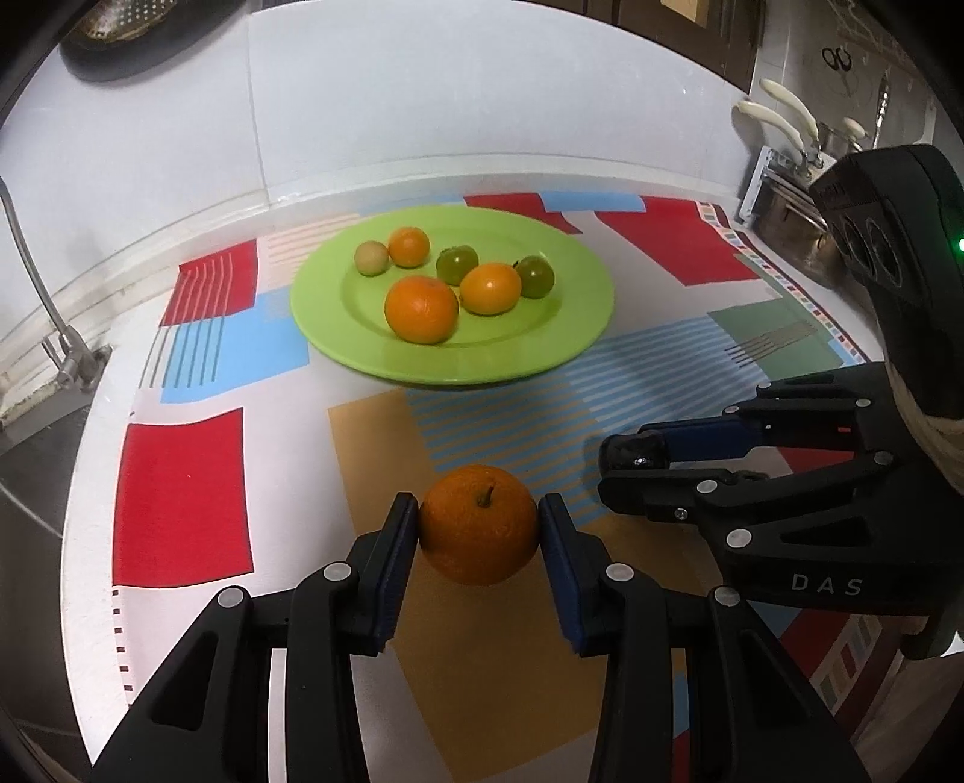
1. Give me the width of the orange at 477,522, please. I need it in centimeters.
3.6 cm
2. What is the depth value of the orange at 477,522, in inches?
4.0 in
